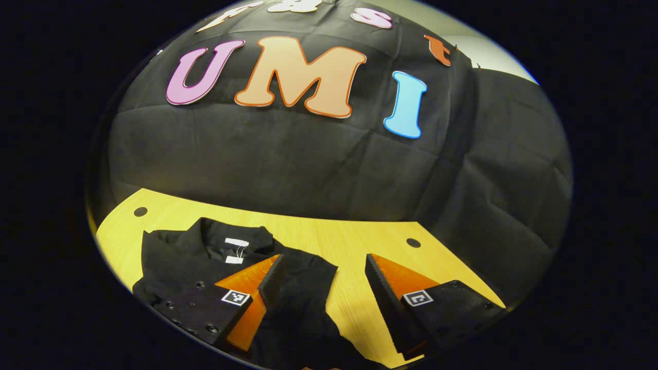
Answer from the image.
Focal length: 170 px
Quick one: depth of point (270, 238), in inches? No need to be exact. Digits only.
13
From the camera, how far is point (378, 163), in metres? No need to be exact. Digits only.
0.52
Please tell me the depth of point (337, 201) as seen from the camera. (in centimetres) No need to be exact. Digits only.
55
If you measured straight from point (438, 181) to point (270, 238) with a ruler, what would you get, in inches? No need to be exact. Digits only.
26
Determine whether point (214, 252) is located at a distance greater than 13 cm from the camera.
yep
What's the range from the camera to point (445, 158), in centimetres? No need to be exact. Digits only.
54
